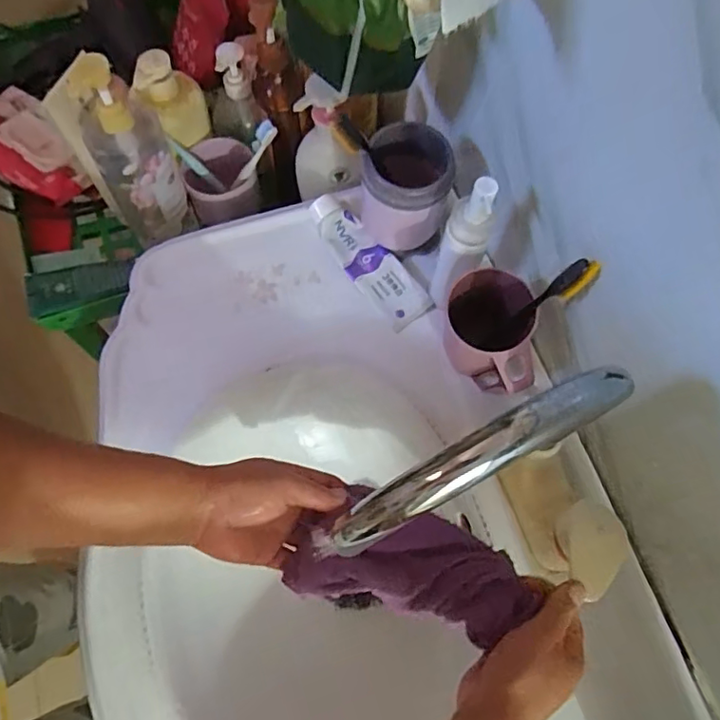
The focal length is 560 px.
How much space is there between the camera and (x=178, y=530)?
38.4 centimetres

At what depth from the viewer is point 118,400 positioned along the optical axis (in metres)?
0.566

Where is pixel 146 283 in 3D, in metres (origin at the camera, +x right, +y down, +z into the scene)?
(-0.227, -0.081, 0.599)

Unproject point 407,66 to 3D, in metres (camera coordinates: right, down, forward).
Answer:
(0.041, -0.253, 0.486)

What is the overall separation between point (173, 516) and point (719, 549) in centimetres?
38.4

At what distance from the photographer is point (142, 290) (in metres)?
0.594

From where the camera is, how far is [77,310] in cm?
67.1

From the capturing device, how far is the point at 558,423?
0.260m

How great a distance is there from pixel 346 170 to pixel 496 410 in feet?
1.068

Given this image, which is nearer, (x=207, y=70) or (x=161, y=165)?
(x=161, y=165)

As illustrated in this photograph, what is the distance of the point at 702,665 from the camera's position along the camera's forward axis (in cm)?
47.5

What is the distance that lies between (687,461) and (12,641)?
70.9cm

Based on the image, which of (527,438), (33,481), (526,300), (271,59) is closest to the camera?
(527,438)

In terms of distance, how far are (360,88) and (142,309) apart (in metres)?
0.308

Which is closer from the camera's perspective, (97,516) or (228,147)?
(97,516)

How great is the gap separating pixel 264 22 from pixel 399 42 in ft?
0.527

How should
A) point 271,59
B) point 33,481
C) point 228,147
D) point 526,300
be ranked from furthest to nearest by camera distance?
point 228,147, point 271,59, point 526,300, point 33,481

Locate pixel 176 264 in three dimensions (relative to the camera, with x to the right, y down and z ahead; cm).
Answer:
(-19.8, -10.3, 60.8)

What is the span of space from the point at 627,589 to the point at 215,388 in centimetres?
43.1

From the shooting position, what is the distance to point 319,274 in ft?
1.993

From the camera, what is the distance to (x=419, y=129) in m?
0.532

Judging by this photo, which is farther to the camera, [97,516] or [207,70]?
[207,70]

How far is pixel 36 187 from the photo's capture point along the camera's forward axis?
0.728 m
